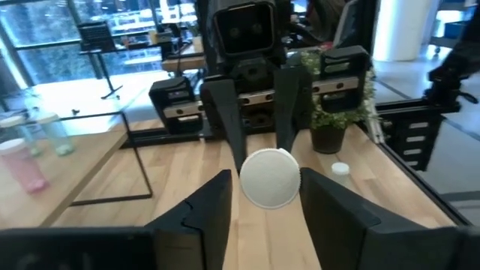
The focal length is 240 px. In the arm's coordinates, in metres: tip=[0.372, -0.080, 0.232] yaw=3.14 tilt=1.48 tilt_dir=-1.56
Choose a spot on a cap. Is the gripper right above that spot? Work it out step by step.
Cap: pixel (269, 178)
Spot straight below the gripper: (264, 179)
Gap right in the picture ≈ 0.002 m
Gap up in the picture ≈ -0.006 m
Picture right, in the arm's axes = (cos(yaw), sin(yaw)) = (cos(3.14), sin(3.14)) = (-1.000, 0.002)
Picture up, in the arm's axes = (-sin(yaw), cos(yaw)) = (-0.002, -1.000)
Move = gap right × picture right + gap up × picture up = 0.002 × (-1.000, 0.002) + (-0.006) × (-0.002, -1.000) = (-0.002, 0.006) m
Goal = tip + move = (0.372, -0.080) + (-0.002, 0.006) = (0.370, -0.074) m
Distance to move = √((-0.002)² + 0.006²) = 0.006 m
Lined up (within 0.02 m)? 0.006 < 0.02, so yes
